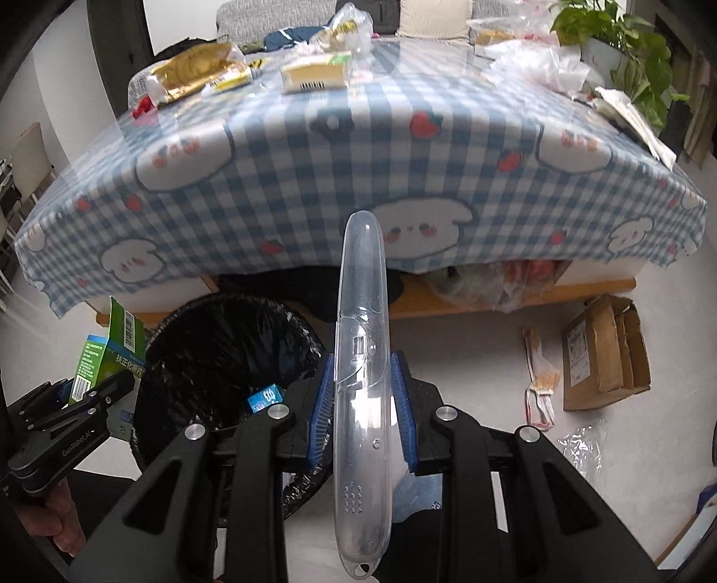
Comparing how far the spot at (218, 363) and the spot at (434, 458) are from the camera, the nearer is the spot at (434, 458).
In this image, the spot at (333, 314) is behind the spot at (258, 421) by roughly 0.33 m.
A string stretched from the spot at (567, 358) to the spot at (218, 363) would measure 0.70 m.
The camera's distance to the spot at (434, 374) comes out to 0.52 m.
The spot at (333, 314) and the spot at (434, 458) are 0.35 m apart.
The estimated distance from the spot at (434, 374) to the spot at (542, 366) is 0.24 m.
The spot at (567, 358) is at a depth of 0.49 m.
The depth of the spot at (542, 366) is 0.49 m.
